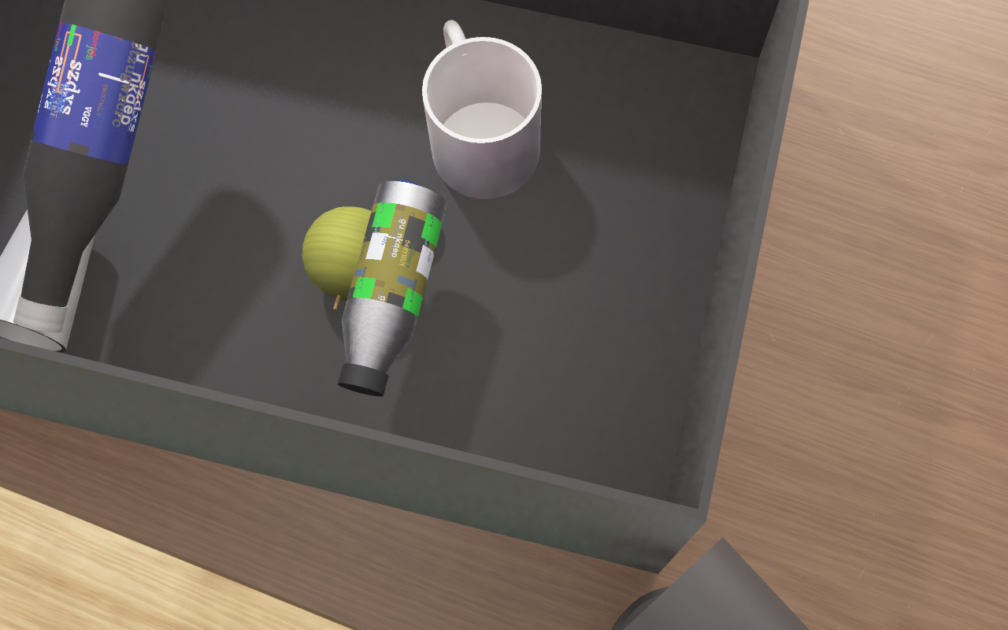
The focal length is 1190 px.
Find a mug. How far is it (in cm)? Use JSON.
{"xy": [483, 107], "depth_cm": 89.1}
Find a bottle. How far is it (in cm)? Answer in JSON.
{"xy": [389, 283], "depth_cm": 74.9}
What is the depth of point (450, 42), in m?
0.861
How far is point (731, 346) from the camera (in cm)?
60.6
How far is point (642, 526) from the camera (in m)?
0.635
